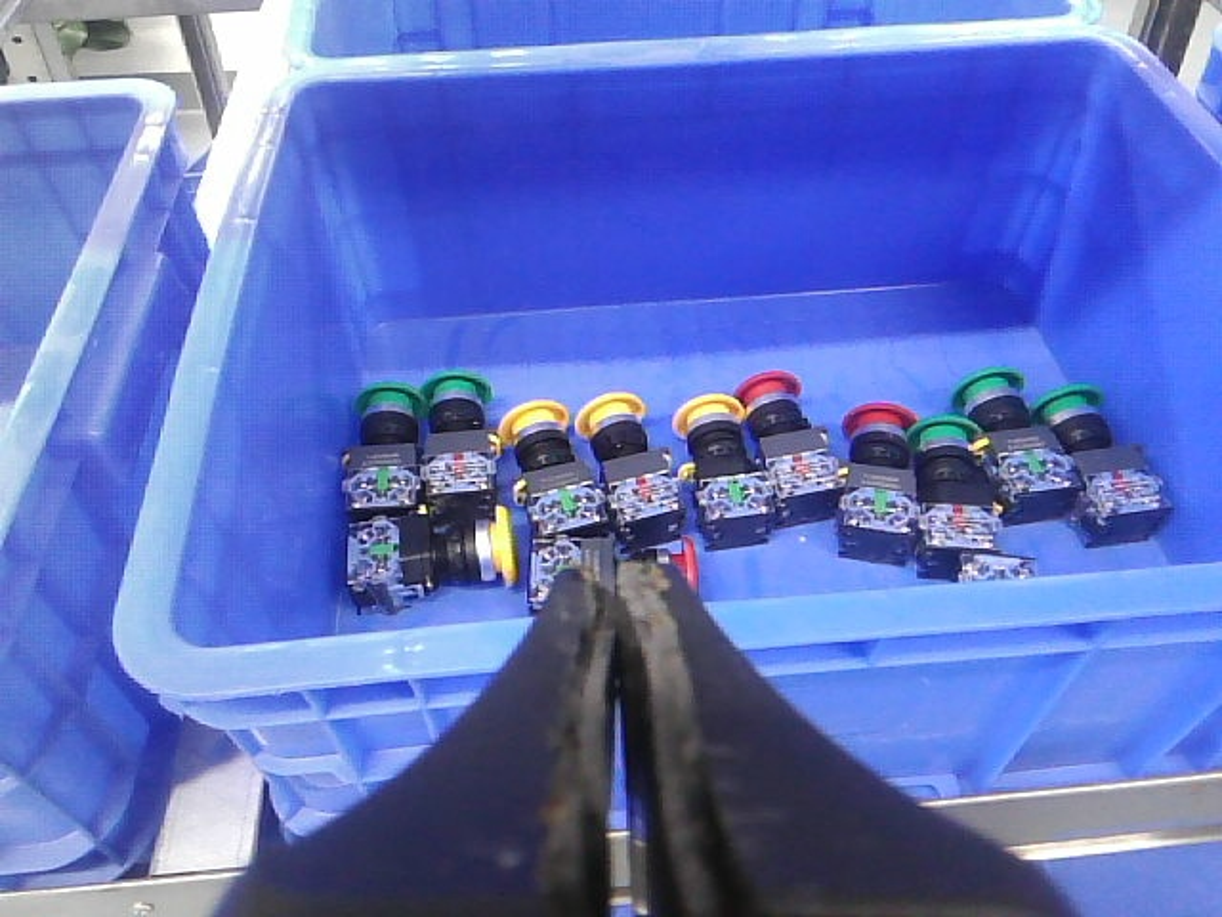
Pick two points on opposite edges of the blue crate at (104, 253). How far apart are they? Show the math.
Real size ≈ 34.0 cm
Opposite edges: (103, 83), (103, 879)
Size in pixels = 879 - 83 = 796 px
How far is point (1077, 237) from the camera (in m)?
0.506
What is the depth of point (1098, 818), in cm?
36.5
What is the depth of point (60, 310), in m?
0.341
